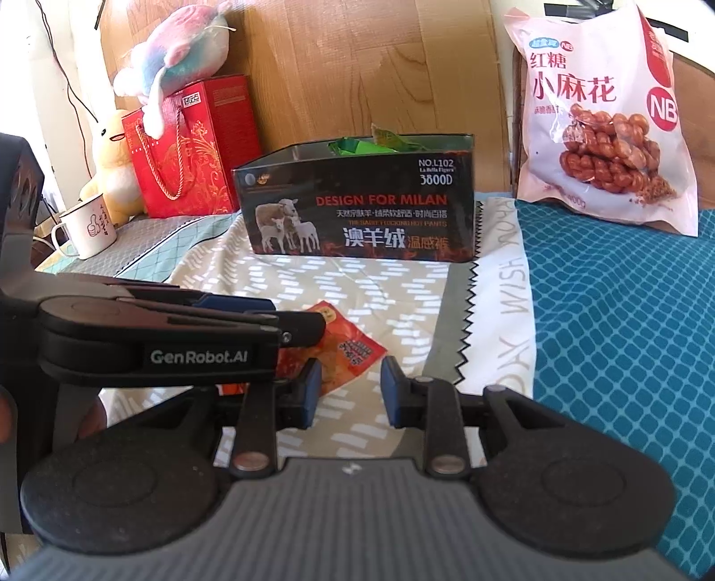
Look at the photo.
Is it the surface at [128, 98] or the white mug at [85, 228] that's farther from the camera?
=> The surface at [128, 98]
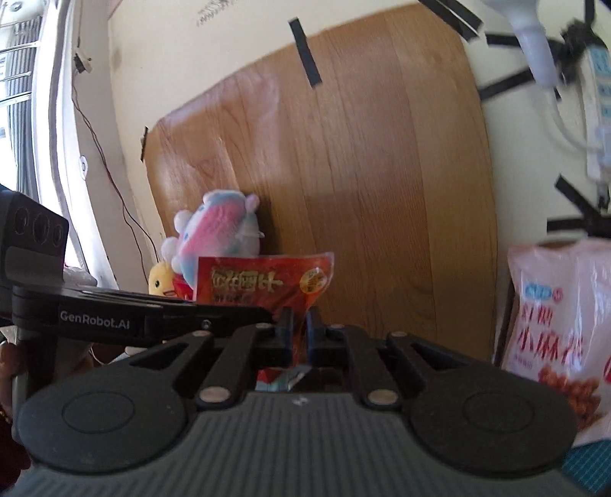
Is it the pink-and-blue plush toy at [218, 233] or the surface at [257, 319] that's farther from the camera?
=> The pink-and-blue plush toy at [218, 233]
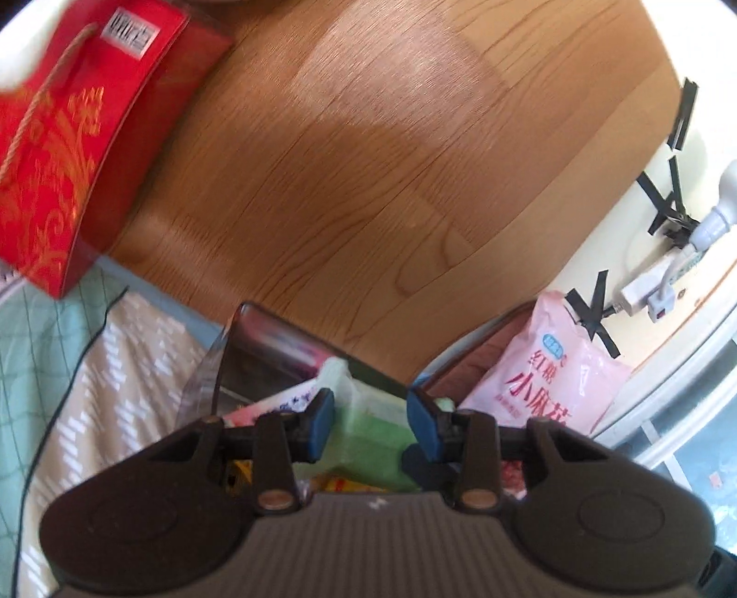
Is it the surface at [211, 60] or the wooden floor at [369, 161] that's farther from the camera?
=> The wooden floor at [369, 161]
